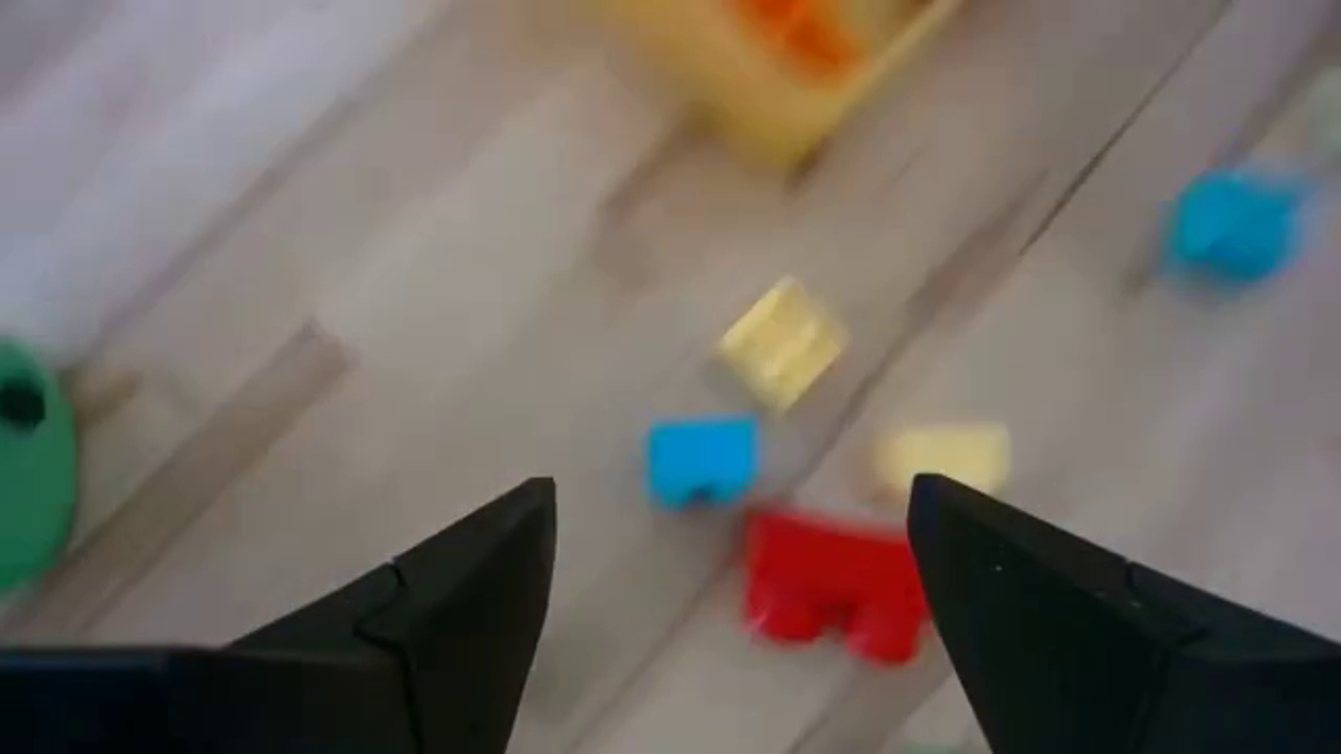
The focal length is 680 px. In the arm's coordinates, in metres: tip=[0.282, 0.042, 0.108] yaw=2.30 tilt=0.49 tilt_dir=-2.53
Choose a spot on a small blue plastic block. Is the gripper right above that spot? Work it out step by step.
Small blue plastic block: at (702, 455)
Spot straight below the gripper: (691, 490)
Gap right in the picture ~ 0.003 m
Gap up in the picture ~ 0.011 m
Picture right, in the arm's axes = (cos(yaw), sin(yaw)) = (cos(2.30), sin(2.30)) = (-0.666, 0.746)
Picture up, in the arm's axes = (-sin(yaw), cos(yaw)) = (-0.746, -0.666)
Move = gap right * picture right + gap up * picture up = 0.003 * (-0.666, 0.746) + 0.011 * (-0.746, -0.666) = (-0.010, -0.005) m
Target = tip + move = (0.282, 0.042) + (-0.010, -0.005) = (0.272, 0.037) m
Distance to move = sqrt((-0.010)**2 + (-0.005)**2) = 0.011 m
Lined up (within 0.02 m)? 0.011 < 0.02, so yes
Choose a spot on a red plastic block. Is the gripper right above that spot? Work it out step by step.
Red plastic block: at (841, 581)
Spot straight below the gripper: (691, 490)
Gap right in the picture ~ 0.045 m
Gap up in the picture ~ -0.027 m
Picture right, in the arm's axes = (cos(yaw), sin(yaw)) = (cos(2.30), sin(2.30)) = (-0.666, 0.746)
Picture up, in the arm's axes = (-sin(yaw), cos(yaw)) = (-0.746, -0.666)
Move = gap right * picture right + gap up * picture up = 0.045 * (-0.666, 0.746) + (-0.027) * (-0.746, -0.666) = (-0.010, 0.052) m
Target = tip + move = (0.282, 0.042) + (-0.010, 0.052) = (0.272, 0.094) m
Distance to move = sqrt((-0.010)**2 + 0.052**2) = 0.053 m
Lined up (within 0.02 m)? 0.053 >= 0.02, so no
